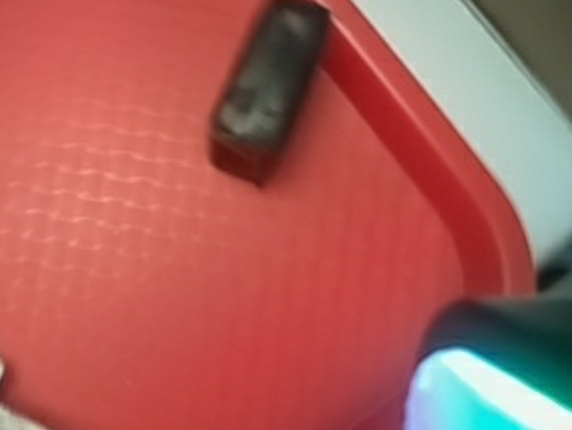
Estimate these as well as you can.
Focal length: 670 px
Tell me the distance from the camera to pixel (506, 189). I need it in cm.
=> Approx. 24.7 cm.
What depth does the camera see pixel (348, 278) at (cm)?
=> Approx. 23.1 cm.
Please compute the straight-line distance between pixel (362, 27) and pixel (418, 85). I need it in cm.
=> Approx. 2.7 cm.
Between pixel (165, 119) and pixel (348, 278), how far is it (cm)?
=> Approx. 8.3 cm.
